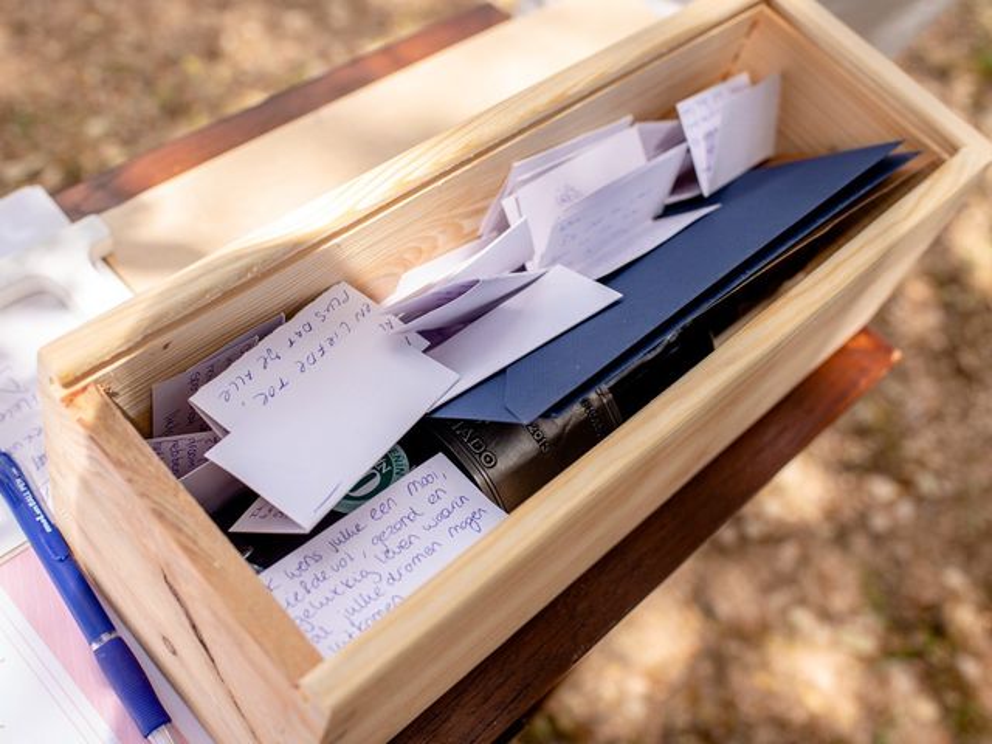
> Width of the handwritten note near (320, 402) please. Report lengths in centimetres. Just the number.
7.2
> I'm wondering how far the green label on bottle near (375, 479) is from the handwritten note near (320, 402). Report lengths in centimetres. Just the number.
3.2
